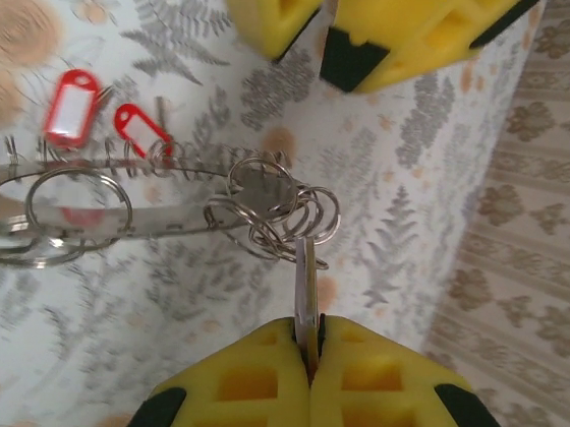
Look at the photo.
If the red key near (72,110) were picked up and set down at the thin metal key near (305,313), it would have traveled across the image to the right.
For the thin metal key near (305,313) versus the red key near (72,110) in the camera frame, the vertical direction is down.
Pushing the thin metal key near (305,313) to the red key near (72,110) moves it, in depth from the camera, farther
